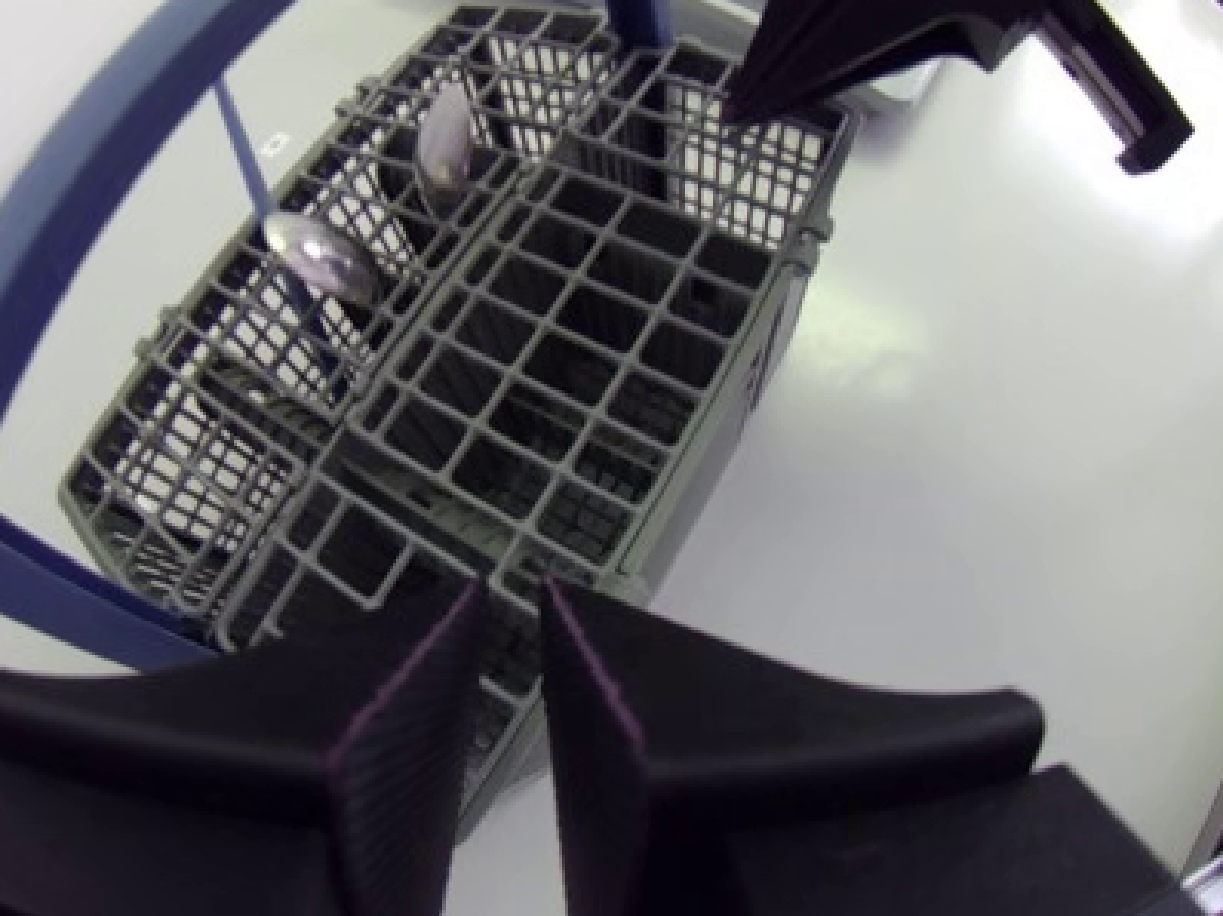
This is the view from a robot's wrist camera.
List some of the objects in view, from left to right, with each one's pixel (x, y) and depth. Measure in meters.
1. metal spoon: [324, 256], 0.155 m
2. metal spoon: [444, 146], 0.163 m

